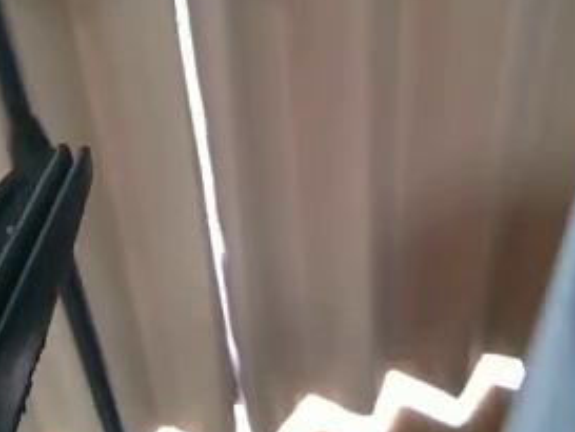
- Tell me the distance from the camera to point x=171, y=49.
A) 93.8 cm
B) 47.5 cm
C) 66.7 cm
D) 131.8 cm
- C) 66.7 cm
- depth from camera for point x=64, y=369
A) 93.6 cm
B) 43.5 cm
C) 201.8 cm
- A) 93.6 cm
- Compute the depth of point x=133, y=376 in camera coordinates.
A) 57.3 cm
B) 96.9 cm
C) 163.9 cm
- B) 96.9 cm
- Along the viewing direction, how far away is point x=156, y=416?
A) 103.2 cm
B) 56.8 cm
- A) 103.2 cm
- What's the distance to point x=163, y=418 from the camera position?
A) 63.7 cm
B) 103.6 cm
- B) 103.6 cm
- I'd like the distance from the camera to point x=41, y=409.
A) 101.4 cm
B) 206.1 cm
- A) 101.4 cm
- What's the camera's distance to point x=62, y=72?
A) 16.6 cm
B) 68.5 cm
C) 33.7 cm
D) 8.1 cm
- B) 68.5 cm
